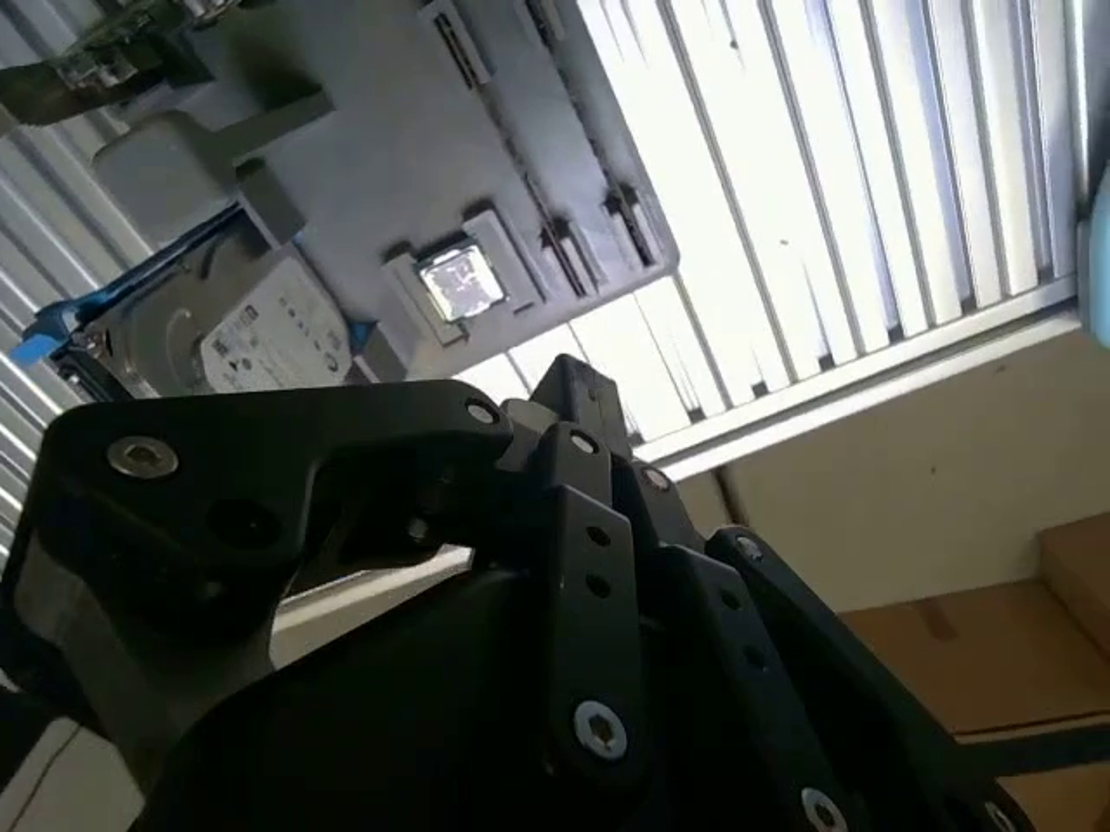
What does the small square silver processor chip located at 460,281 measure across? 1.3 inches
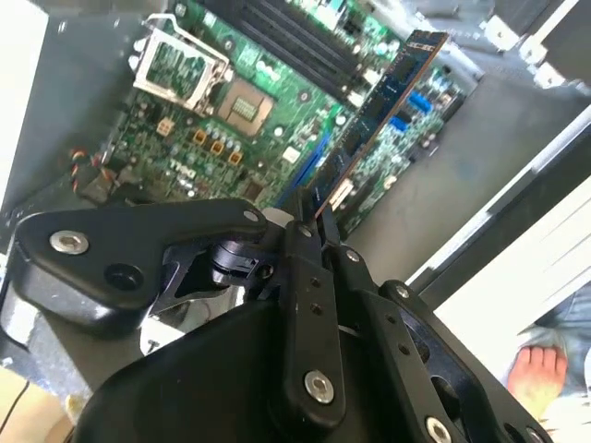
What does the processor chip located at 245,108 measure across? 1.6 inches
